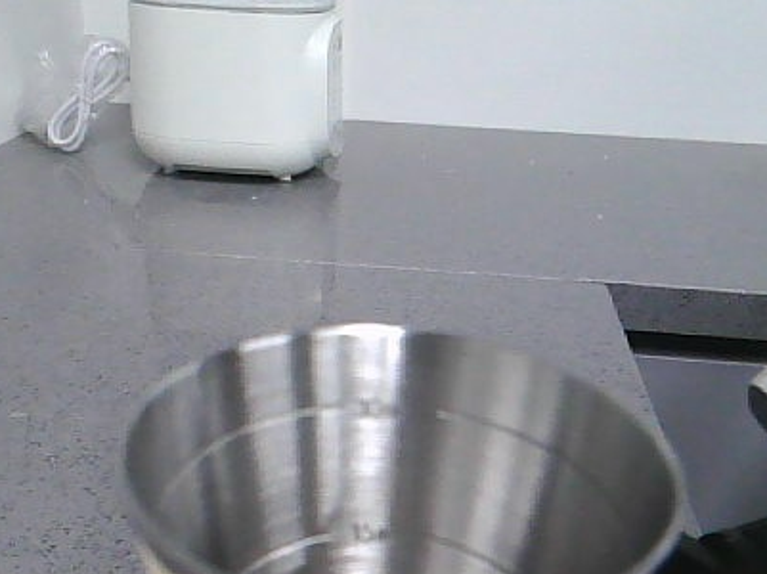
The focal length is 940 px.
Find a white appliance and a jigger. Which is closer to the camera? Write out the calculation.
White appliance: pixel (236, 44), depth ≈ 83.2 cm
Jigger: pixel (402, 530), depth ≈ 11.8 cm
Depths: 11.8 < 83.2
Closer: jigger
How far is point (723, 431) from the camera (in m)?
0.793
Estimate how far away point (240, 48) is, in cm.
83.4
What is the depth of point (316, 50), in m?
0.853
